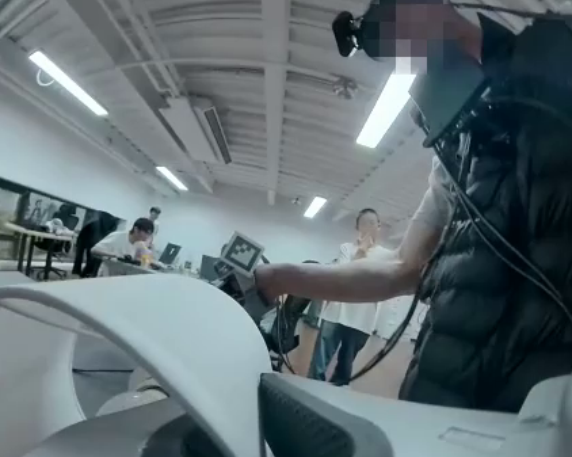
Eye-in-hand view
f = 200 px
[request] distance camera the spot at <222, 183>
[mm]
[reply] 5064 mm
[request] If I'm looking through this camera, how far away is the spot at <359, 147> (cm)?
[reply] 299.4 cm
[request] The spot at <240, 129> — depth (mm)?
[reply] 3141 mm
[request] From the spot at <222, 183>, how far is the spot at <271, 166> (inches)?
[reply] 75.9 in
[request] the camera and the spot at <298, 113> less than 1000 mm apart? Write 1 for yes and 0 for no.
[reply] 0
